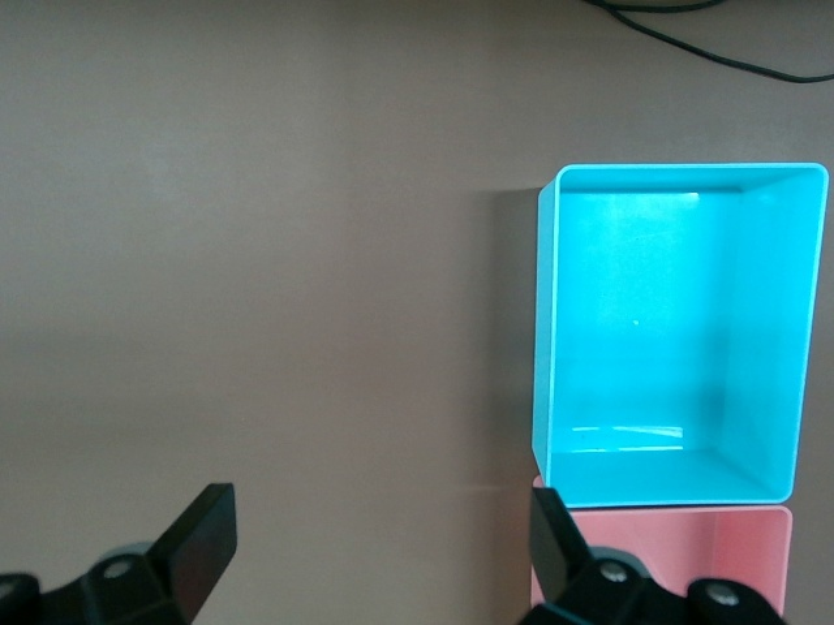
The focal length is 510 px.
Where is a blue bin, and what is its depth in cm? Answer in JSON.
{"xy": [675, 280], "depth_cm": 54.7}
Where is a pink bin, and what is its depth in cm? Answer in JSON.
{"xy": [739, 543], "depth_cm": 55.8}
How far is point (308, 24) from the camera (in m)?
0.498
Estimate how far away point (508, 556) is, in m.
0.598
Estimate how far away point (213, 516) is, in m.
0.134
